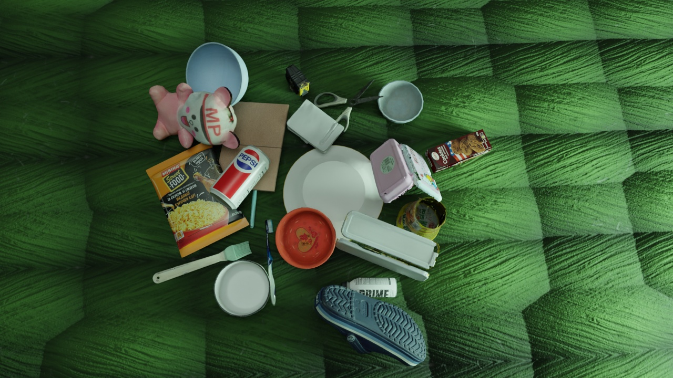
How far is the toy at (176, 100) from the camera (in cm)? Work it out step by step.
Opposite edges: (153, 136), (235, 136)
True span across the view ≈ 18.0 cm
Span in pixels = 235 - 153 = 82 px
Focal length ≈ 480 px
Distance from the camera = focal length · true span / span in pixels = 480 · 18.0 / 82 = 105.4 cm
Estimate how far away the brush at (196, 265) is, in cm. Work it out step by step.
Opposite edges: (152, 279), (249, 247)
True span across the view ≈ 22.2 cm
Span in pixels = √((249 - 152)² + (279 - 247)²) = 102 px
Distance from the camera = focal length · true span / span in pixels = 480 · 22.2 / 102 = 104.5 cm
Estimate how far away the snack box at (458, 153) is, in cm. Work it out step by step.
Opposite edges: (429, 162), (488, 138)
True span across the view ≈ 14.7 cm
Span in pixels = √((488 - 429)² + (162 - 138)²) = 64 px
Distance from the camera = focal length · true span / span in pixels = 480 · 14.7 / 64 = 110.2 cm
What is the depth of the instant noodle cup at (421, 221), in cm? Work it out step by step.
Opposite edges: (401, 207), (443, 224)
True span across the view ≈ 9.6 cm
Span in pixels = √((443 - 401)² + (224 - 207)²) = 45 px
Distance from the camera = focal length · true span / span in pixels = 480 · 9.6 / 45 = 102.4 cm
